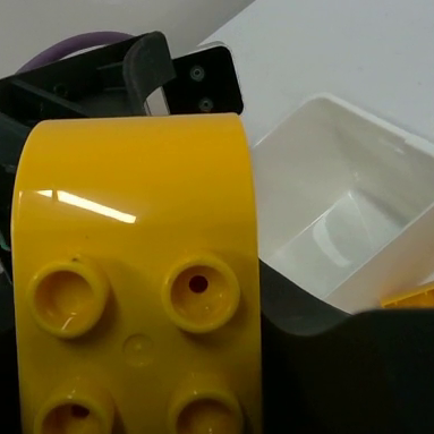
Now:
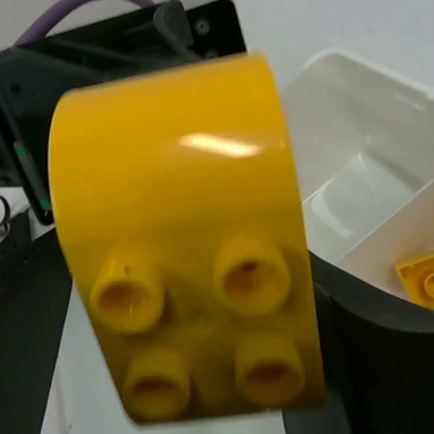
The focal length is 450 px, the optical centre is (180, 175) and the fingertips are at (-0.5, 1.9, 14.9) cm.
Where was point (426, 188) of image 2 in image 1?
[409, 227]
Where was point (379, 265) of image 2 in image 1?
[366, 301]
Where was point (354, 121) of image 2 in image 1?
[343, 160]
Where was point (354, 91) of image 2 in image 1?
[342, 132]
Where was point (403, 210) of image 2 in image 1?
[387, 249]
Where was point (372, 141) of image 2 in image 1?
[360, 179]
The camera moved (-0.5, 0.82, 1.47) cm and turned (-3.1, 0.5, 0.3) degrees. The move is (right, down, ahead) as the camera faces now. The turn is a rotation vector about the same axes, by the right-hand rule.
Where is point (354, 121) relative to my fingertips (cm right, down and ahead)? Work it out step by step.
In image 1: (343, 160)
Lens distortion: small
With the camera's turn undone = (343, 160) rotated by (3.1, -0.5, -0.3) degrees = (339, 135)
Disparity in x = 339 - 354 = -15 px
Pixels from centre = 339 - 180 = 159 px
Depth = (focal length * move right - pixels from centre * move ahead) / disparity = (450 * (-0.5) - 159 * 1.47) / (-15) = (-225 - 233.73) / (-15) = -458.73 / (-15) = 30.6 cm
Right of the camera = (x - centre x) * depth / focal length = (354 - 180) * 30.6 / 450 = 11.8 cm
Down from the camera = (y - centre y) * depth / focal length = (121 - 175) * 30.6 / 450 = -3.7 cm
From the fingertips = (right, down, depth) - fingertips = (11.8, -3.7, 30.6) - (-0.5, 1.9, 14.9) = (12.3, -5.6, 15.7) cm
Between the fingers? no
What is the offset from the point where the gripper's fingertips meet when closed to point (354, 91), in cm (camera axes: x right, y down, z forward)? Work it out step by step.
In image 1: (342, 132)
Lens distortion: small
With the camera's turn undone = (342, 132) rotated by (3.1, -0.5, -0.3) degrees = (338, 107)
Disparity in x = 338 - 354 = -16 px
Pixels from centre = 338 - 180 = 158 px
Depth = (focal length * move right - pixels from centre * move ahead) / disparity = (450 * (-0.5) - 158 * 1.47) / (-16) = (-225 - 232.26) / (-16) = -457.26 / (-16) = 28.6 cm
Right of the camera = (x - centre x) * depth / focal length = (354 - 180) * 28.6 / 450 = 11.1 cm
Down from the camera = (y - centre y) * depth / focal length = (91 - 175) * 28.6 / 450 = -5.3 cm
From the fingertips = (right, down, depth) - fingertips = (11.1, -5.3, 28.6) - (-0.5, 1.9, 14.9) = (11.6, -7.2, 13.7) cm
Between the fingers? no
